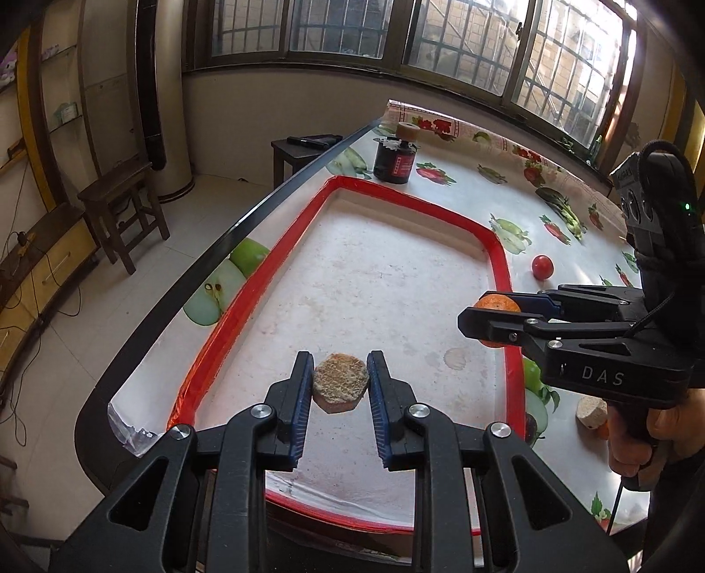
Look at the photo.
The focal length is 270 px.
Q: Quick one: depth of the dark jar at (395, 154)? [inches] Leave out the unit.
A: 13.7
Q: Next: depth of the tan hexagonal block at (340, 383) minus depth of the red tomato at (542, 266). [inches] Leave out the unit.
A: -6.4
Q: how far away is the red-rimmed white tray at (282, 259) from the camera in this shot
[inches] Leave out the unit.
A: 8.5
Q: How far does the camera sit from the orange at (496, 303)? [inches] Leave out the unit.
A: 6.0
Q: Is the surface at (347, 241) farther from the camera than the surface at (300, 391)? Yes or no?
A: Yes.
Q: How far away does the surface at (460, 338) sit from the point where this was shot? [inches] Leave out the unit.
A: 8.2
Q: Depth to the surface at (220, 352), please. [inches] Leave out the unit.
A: 6.0
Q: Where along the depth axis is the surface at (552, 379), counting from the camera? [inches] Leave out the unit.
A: 3.2
